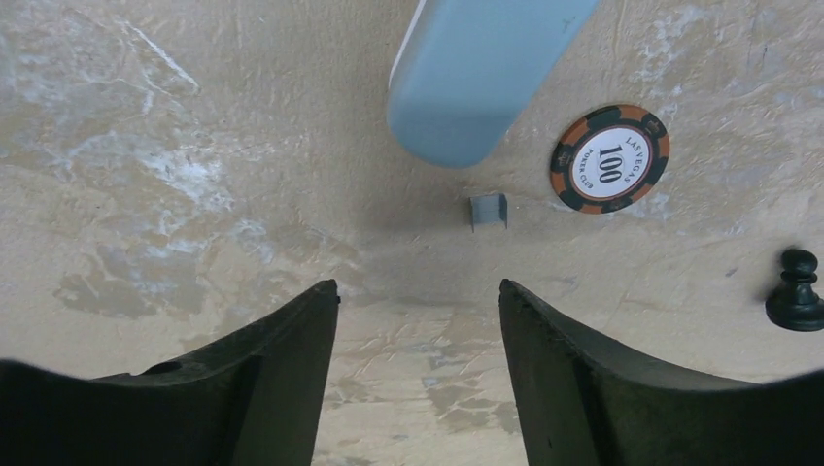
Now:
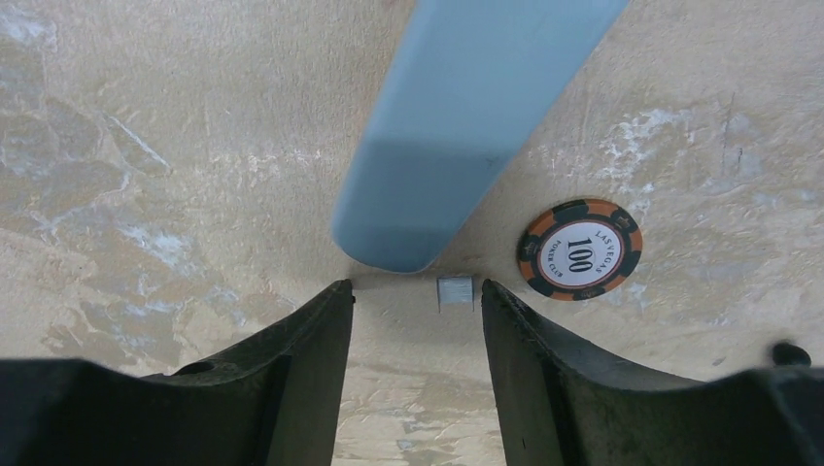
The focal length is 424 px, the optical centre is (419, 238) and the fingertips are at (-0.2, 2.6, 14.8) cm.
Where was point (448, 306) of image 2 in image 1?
[479, 227]
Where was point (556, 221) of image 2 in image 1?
[589, 128]
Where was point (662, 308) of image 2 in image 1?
[682, 218]
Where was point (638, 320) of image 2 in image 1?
[660, 233]
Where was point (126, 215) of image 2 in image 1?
[149, 143]
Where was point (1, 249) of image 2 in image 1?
[10, 190]
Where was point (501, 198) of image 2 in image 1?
[536, 107]
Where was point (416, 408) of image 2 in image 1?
[442, 341]
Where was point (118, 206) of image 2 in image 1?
[140, 133]
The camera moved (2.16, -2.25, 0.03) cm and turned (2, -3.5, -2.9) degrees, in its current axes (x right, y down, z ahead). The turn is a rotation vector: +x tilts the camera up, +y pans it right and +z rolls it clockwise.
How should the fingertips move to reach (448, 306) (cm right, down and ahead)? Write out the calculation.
Same point in image 1: (479, 227)
Lens distortion: small
With the camera's turn undone = (479, 227) rotated by (-2, 3.5, 2.9) degrees = (506, 246)
Disparity in y = 246 - 306 = -60 px
Pixels from centre = 246 - 238 = 8 px
Depth = (focal length · move down - pixels from centre · move ahead) / disparity = (424 · (-2.25) - 8 · 0.03) / (-60) = (-954 - 0.24) / (-60) = -954.24 / (-60) = 15.9 cm
Right of the camera = (x - centre x) · depth / focal length = (448 - 419) · 15.9 / 424 = 1.1 cm
Down from the camera = (y - centre y) · depth / focal length = (306 - 238) · 15.9 / 424 = 2.6 cm
From the fingertips = (right, down, depth) - fingertips = (1.1, 2.6, 15.9) - (-0.2, 2.6, 14.8) = (1.3, 0.0, 1.1) cm
Between the fingers? maybe
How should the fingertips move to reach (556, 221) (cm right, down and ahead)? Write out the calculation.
Same point in image 1: (589, 128)
Lens distortion: small
With the camera's turn undone = (589, 128) rotated by (-2, 3.5, 2.9) degrees = (623, 150)
Disparity in y = 150 - 221 = -71 px
Pixels from centre = 150 - 238 = -88 px
Depth = (focal length · move down - pixels from centre · move ahead) / disparity = (424 · (-2.25) - (-88) · 0.03) / (-71) = (-954 - (-2.64)) / (-71) = -951.36 / (-71) = 13.4 cm
Right of the camera = (x - centre x) · depth / focal length = (556 - 419) · 13.4 / 424 = 4.3 cm
Down from the camera = (y - centre y) · depth / focal length = (221 - 238) · 13.4 / 424 = -0.5 cm
From the fingertips = (right, down, depth) - fingertips = (4.3, -0.5, 13.4) - (-0.2, 2.6, 14.8) = (4.5, -3.1, -1.4) cm
Between the fingers? no
